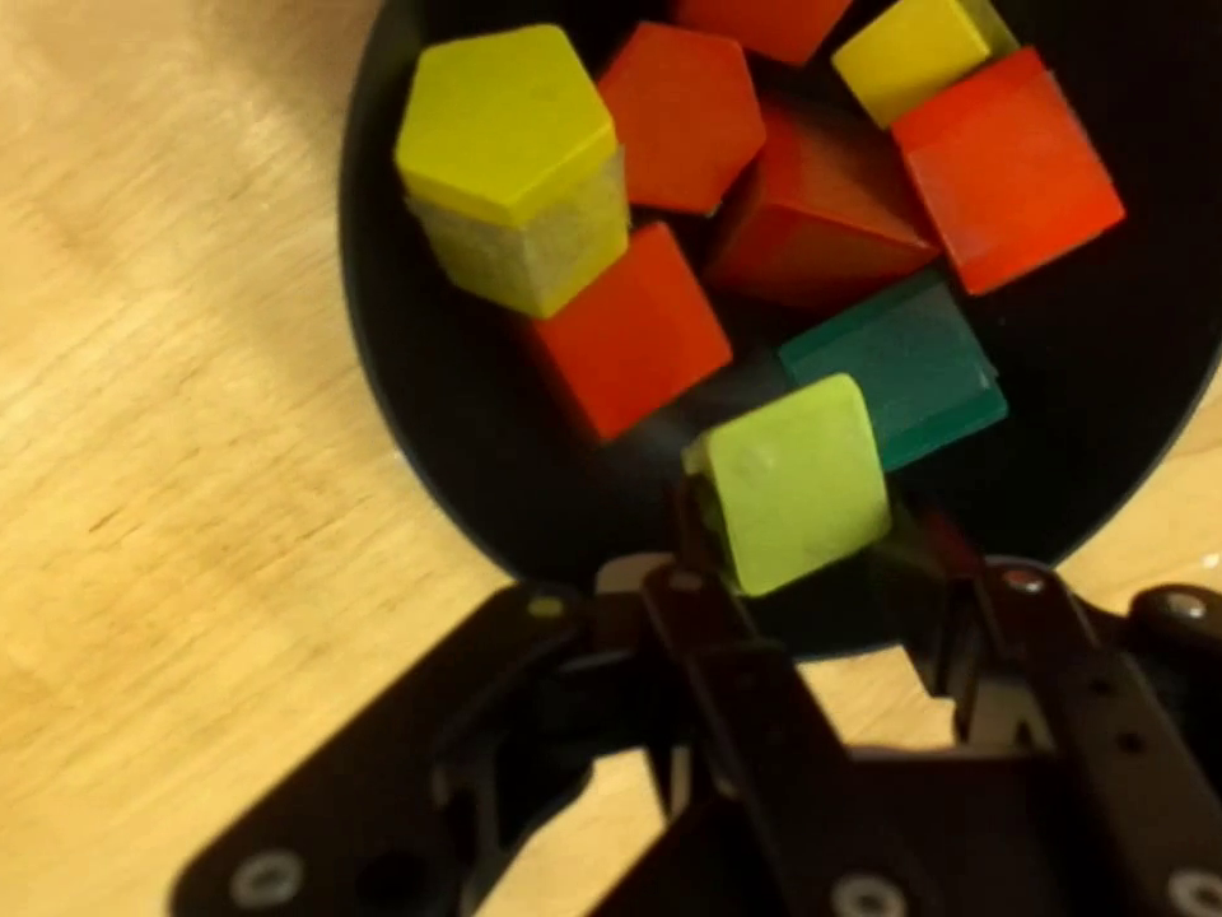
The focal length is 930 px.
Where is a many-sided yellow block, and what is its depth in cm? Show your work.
Location: (507, 121)
Edge pixels: (406, 204), (620, 147)
Span in the image = sqrt((620 - 406)^2 + (204 - 147)^2) = 221 px
Actual span: about 4.0 cm
Depth = focal length * actual span / span in the image = 930 * 4.0 / 221 = 16.8 cm
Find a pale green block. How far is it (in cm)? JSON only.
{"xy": [800, 485], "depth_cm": 15.5}
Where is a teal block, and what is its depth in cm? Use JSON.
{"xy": [900, 357], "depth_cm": 20.7}
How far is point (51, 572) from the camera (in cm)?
25.2
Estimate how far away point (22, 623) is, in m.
0.26
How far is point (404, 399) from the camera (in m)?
0.18
